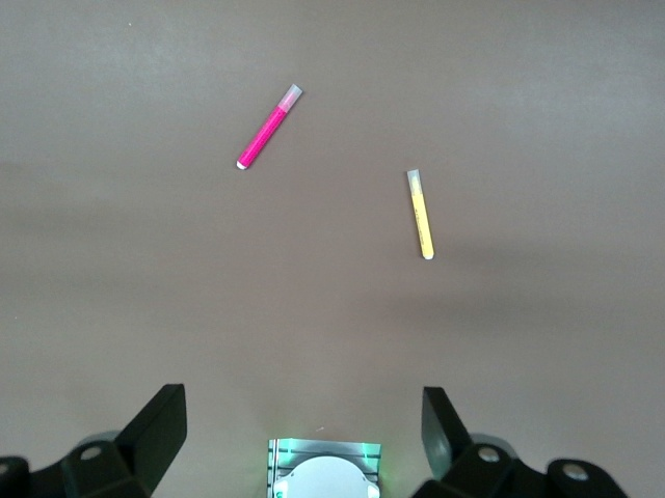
(1) How far away from the viewer does the point at (102, 370) sit? A rough figure will do.
Solution: Roughly 65 centimeters.
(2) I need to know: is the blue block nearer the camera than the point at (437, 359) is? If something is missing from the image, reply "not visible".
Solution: not visible
(3) Point to a magenta pen. If something is missing from the image, reply "not visible".
Solution: (268, 127)
(4) Where in the image do you see a yellow pen, and how far from the camera (in centimetres)? If something is missing from the image, reply "not visible".
Solution: (420, 216), 58 centimeters
(5) Looking at this photo, what's the depth of the point at (110, 198)? A rough figure will do.
Solution: Roughly 57 centimeters.
